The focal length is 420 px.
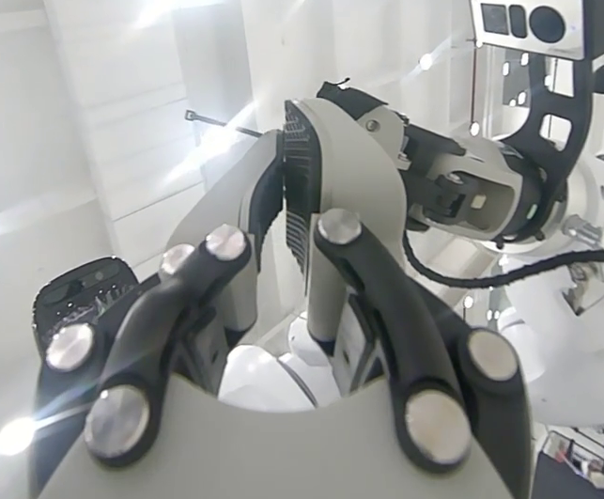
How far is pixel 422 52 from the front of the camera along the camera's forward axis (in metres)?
5.078

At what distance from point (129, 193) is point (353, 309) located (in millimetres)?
3162

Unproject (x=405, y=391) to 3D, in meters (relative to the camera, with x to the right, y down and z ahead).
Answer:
(0.016, 0.020, 0.076)

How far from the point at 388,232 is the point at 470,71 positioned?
7.089 metres

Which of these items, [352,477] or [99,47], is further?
[99,47]

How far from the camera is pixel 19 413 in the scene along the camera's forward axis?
3179mm

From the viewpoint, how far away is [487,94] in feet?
21.527

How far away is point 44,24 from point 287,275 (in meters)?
3.334

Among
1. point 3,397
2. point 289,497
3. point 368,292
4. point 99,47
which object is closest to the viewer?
point 289,497

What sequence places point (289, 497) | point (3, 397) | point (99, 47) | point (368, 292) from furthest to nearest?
point (3, 397) > point (99, 47) > point (368, 292) > point (289, 497)

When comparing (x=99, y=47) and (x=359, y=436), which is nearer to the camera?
(x=359, y=436)

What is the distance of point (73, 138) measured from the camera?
2727 mm

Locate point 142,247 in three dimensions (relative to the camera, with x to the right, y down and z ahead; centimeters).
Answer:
(-121.6, -3.9, 324.7)

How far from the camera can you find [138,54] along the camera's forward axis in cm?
254.1

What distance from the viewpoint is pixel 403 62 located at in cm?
480.0

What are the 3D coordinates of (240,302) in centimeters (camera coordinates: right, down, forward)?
(-1.4, 1.0, 10.1)

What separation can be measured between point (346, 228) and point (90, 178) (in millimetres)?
3203

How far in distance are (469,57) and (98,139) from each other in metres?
5.621

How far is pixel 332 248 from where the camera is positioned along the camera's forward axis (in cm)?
9.8

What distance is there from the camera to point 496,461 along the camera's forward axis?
0.078 metres

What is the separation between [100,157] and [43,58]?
28.40 inches

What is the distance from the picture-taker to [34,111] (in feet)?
8.054

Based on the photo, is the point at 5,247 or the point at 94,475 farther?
the point at 5,247
